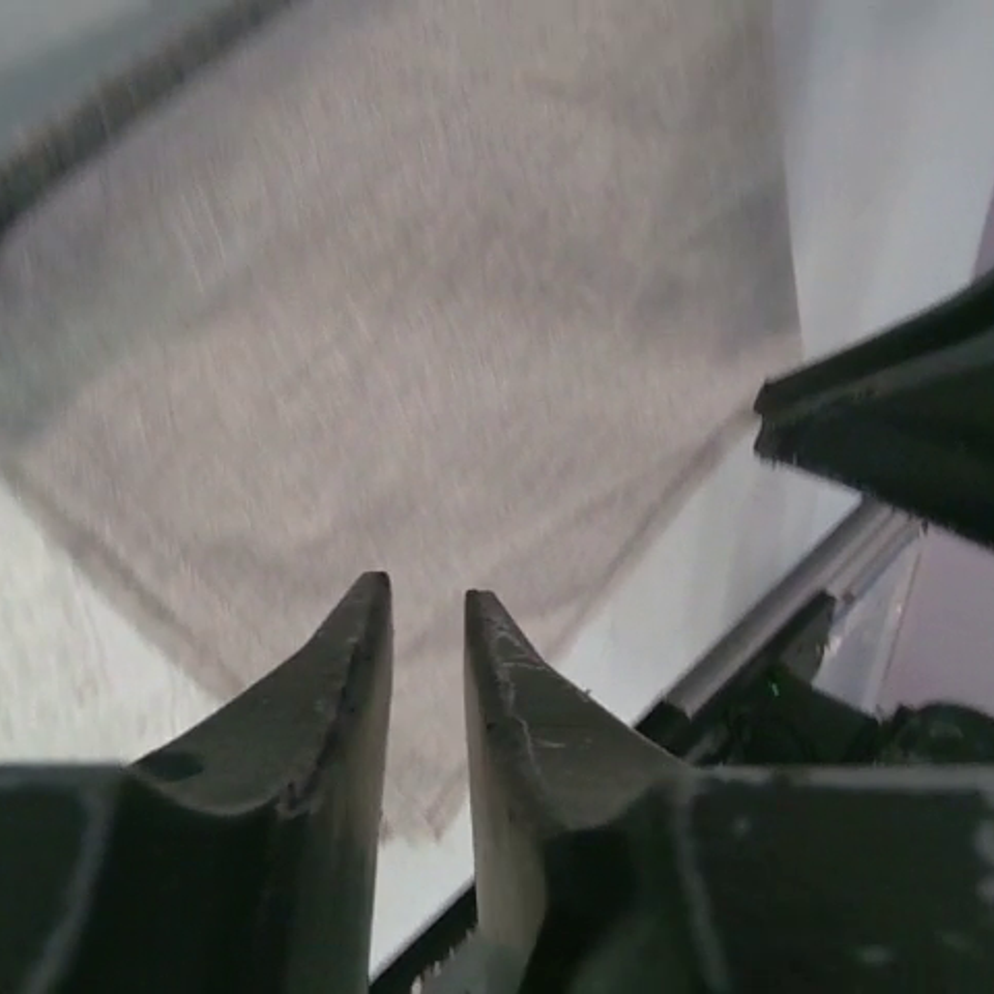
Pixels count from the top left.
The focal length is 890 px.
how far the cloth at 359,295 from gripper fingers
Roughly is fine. 9 cm
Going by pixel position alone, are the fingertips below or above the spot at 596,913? above
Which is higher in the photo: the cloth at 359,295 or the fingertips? the cloth at 359,295
